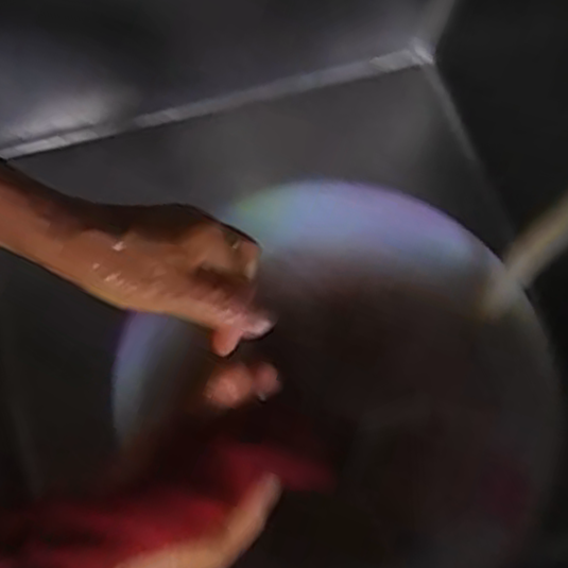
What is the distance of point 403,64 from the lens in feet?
2.64

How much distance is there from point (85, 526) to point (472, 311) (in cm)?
38.4

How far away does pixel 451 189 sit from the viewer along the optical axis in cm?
77.5

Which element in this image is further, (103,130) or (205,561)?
(103,130)

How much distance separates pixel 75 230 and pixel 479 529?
1.335 feet

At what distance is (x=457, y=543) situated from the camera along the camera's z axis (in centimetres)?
62.1

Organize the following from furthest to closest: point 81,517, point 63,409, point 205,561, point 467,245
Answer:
point 63,409
point 467,245
point 205,561
point 81,517

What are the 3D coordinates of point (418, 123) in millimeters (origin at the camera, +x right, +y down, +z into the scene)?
(135, -160, 774)

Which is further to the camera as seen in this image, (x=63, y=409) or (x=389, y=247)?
(x=63, y=409)

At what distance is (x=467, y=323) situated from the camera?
654mm

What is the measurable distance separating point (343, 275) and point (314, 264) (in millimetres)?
27

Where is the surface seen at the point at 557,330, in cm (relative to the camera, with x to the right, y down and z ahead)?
(23.2, 3.9, 67.1)

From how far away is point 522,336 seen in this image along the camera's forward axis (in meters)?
0.64

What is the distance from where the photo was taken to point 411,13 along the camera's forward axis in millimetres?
736

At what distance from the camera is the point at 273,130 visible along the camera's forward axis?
0.80 m

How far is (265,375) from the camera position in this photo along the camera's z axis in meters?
0.49

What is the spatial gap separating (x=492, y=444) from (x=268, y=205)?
0.27 meters

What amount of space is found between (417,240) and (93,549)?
1.255ft

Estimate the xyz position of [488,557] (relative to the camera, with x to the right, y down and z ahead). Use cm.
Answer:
(15.5, 20.6, 61.1)

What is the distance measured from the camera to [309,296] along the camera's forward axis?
693 millimetres

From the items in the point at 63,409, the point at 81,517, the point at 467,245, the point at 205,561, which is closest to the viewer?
the point at 81,517

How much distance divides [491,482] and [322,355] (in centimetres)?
17.0

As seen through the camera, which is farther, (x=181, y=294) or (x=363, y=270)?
(x=363, y=270)
